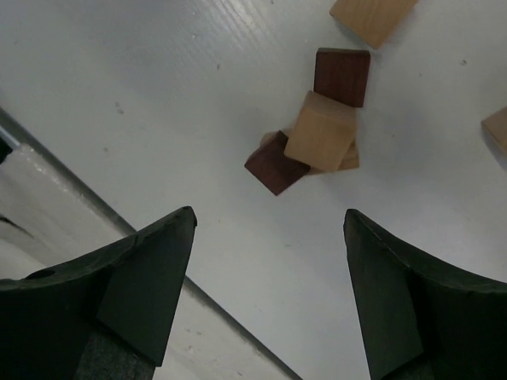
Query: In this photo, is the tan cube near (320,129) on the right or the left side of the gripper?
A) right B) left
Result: A) right
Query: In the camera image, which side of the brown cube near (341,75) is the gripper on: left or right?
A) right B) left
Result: B) left
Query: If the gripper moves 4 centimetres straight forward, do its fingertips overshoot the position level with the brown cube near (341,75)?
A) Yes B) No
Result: B) No
